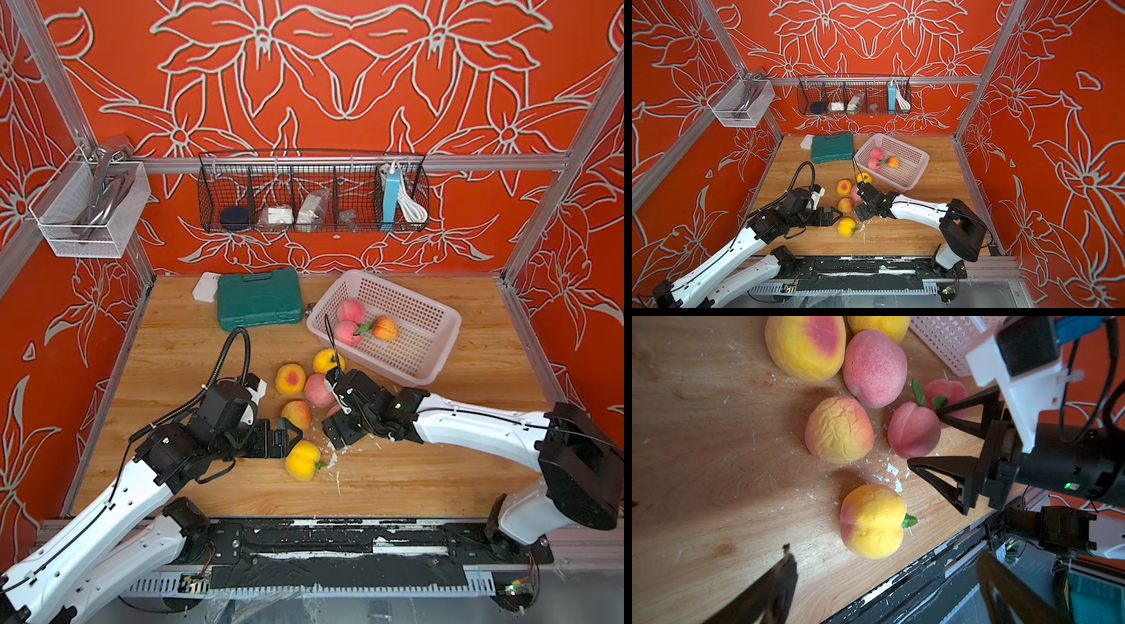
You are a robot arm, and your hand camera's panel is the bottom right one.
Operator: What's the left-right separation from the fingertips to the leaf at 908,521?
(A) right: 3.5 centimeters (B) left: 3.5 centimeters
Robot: (A)
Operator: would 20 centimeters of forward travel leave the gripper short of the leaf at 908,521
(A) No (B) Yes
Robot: (A)
